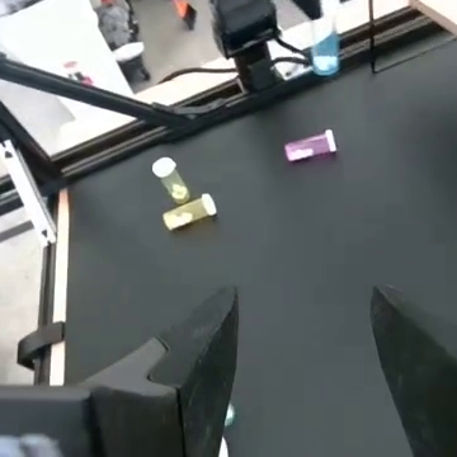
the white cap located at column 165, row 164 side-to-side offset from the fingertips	Left: 13.5 cm
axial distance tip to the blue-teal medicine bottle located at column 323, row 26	30.6 cm
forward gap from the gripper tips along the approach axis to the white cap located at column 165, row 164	41.5 cm
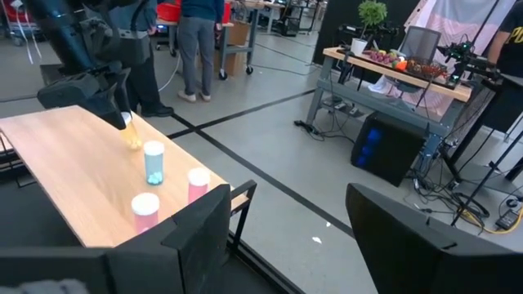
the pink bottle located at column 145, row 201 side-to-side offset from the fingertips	Left: 13.5 cm
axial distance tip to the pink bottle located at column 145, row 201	14.6 cm
